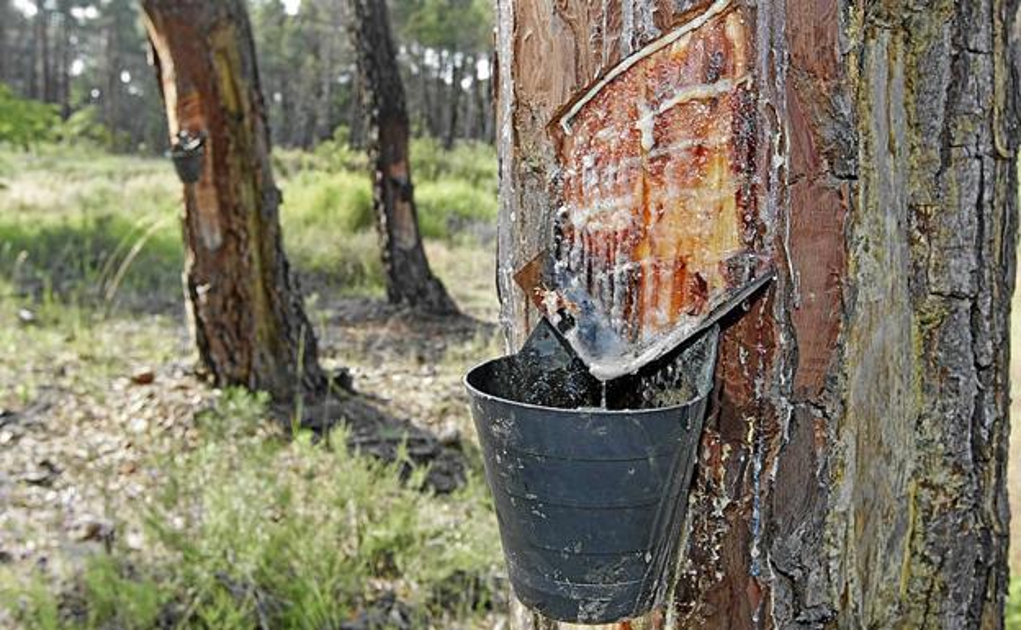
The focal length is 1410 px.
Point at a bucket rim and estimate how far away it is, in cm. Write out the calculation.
Location: (576, 409)
Opposite edges: (465, 387), (697, 403)
Span in the image = sqrt((697 - 465)^2 + (403 - 387)^2) = 233 px
Actual span: about 15.5 cm
Depth = focal length * actual span / span in the image = 1410 * 15.5 / 233 = 93.8 cm
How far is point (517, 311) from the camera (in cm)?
97.1
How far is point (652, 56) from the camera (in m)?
0.943
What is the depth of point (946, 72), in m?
0.972
